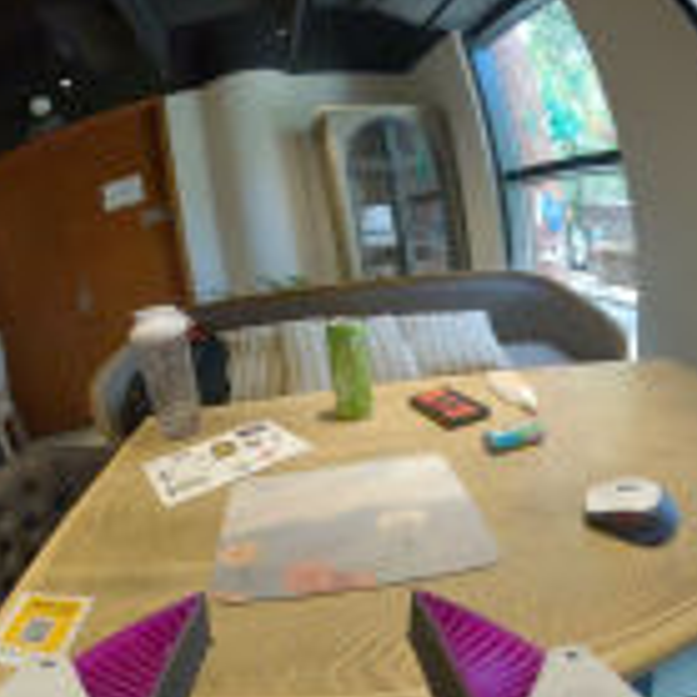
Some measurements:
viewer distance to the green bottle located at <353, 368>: 25.5 in.
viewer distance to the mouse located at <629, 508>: 12.8 in.
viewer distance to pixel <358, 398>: 26.1 in.
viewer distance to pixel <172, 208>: 114.7 in.
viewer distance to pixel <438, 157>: 111.6 in.
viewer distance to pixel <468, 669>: 3.4 in.
